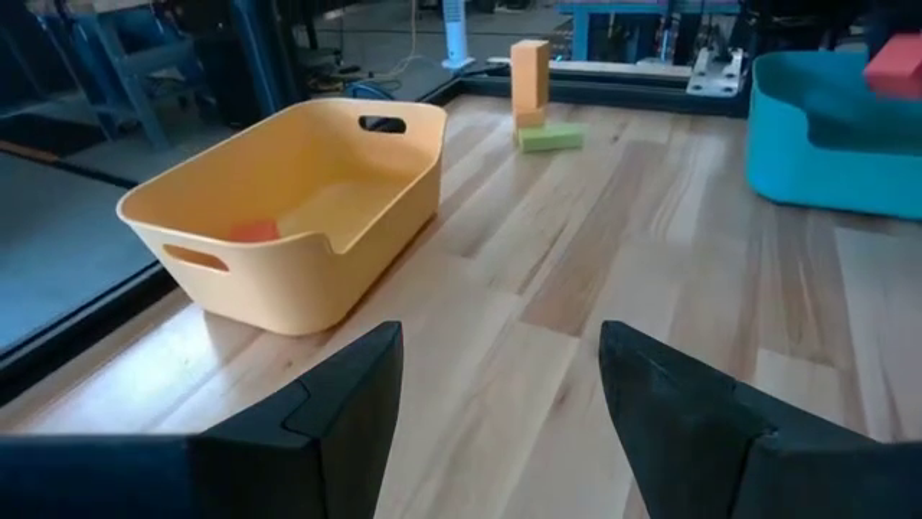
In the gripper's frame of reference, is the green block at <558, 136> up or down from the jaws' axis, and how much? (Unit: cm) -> 1.6 cm up
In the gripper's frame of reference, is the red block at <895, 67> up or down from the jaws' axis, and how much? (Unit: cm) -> 7.2 cm up
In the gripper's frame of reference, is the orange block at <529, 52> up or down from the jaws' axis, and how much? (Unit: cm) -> 9.4 cm up
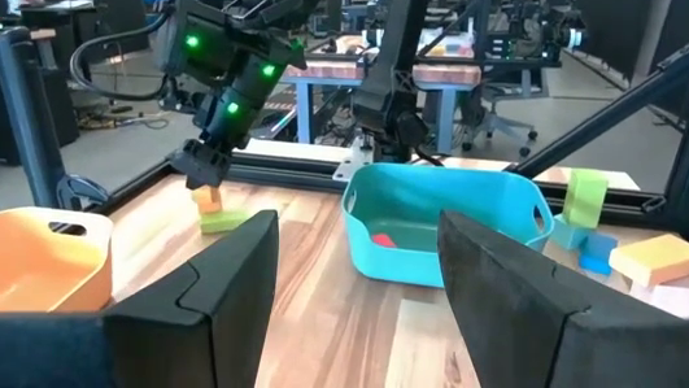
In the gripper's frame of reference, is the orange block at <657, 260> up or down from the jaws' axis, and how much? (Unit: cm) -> 11.5 cm down
